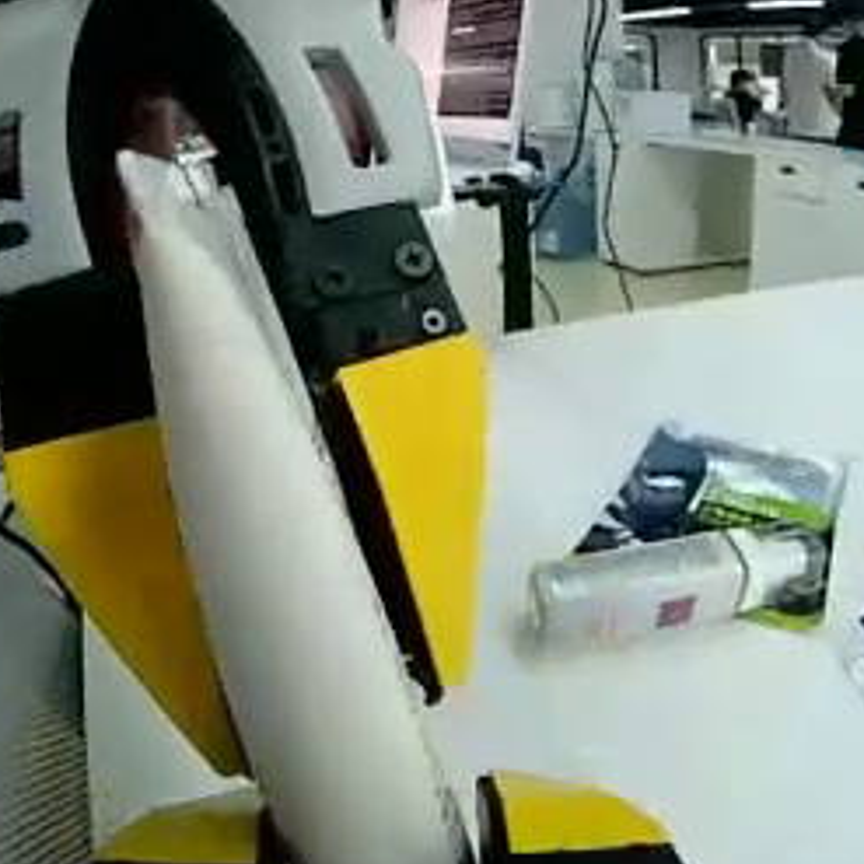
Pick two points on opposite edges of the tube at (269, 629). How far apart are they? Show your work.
Actual span ≈ 2.1 cm
Endpoints: (210, 653), (372, 588)
Span in the image = √((372 - 210)² + (653 - 588)²) = 175 px
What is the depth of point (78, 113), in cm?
9.9
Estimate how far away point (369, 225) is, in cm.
10.7
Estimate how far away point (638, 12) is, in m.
4.644
